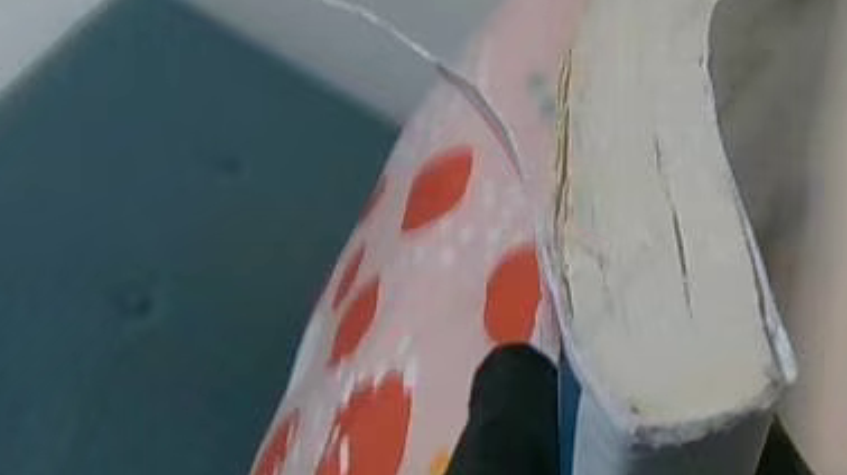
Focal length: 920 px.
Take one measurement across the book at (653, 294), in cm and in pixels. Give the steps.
Actual size ~ 1.7 cm
Opposite edges: (550, 271), (779, 322)
Size in pixels = sqrt((779 - 550)**2 + (322 - 271)**2) = 235 px
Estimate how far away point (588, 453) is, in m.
0.062
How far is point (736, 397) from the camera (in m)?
0.059
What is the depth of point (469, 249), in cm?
49.9
